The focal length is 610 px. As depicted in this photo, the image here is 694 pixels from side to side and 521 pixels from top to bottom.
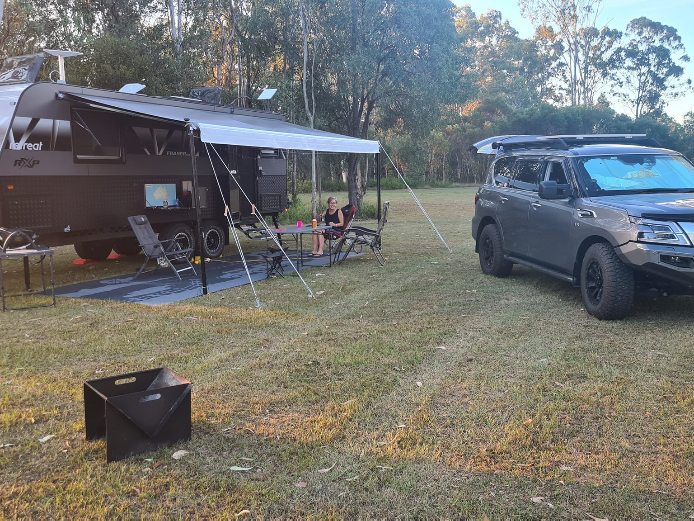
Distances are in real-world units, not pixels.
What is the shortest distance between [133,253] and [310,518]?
31.9ft

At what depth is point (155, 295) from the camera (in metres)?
7.81

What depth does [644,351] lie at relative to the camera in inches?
200

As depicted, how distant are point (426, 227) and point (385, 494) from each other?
45.9 ft

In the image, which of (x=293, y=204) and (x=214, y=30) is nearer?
(x=293, y=204)

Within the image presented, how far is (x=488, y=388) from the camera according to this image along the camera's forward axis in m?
4.28

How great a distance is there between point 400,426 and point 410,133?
17.3 m

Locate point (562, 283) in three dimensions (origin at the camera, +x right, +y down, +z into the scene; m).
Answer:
(2.93, 0.32, 8.26)

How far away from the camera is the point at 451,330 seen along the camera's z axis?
5.89 metres

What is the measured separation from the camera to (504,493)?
291 centimetres

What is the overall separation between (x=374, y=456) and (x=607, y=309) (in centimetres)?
363

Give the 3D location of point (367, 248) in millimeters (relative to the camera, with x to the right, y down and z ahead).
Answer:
(414, -240, 12245)

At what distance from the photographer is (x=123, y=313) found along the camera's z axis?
22.1 feet

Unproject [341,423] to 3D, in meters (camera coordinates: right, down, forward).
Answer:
(-0.03, 0.99, 3.73)

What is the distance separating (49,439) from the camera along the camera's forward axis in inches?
139

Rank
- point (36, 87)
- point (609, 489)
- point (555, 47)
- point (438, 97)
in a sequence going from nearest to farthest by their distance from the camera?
point (609, 489), point (36, 87), point (438, 97), point (555, 47)

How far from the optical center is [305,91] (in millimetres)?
17146

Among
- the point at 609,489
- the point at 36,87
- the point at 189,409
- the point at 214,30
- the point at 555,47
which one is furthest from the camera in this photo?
the point at 555,47

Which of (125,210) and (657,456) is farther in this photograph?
(125,210)

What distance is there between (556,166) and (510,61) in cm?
4744

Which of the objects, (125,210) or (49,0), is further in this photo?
(49,0)

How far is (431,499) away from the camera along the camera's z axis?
113 inches

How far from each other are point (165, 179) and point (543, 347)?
7234 millimetres
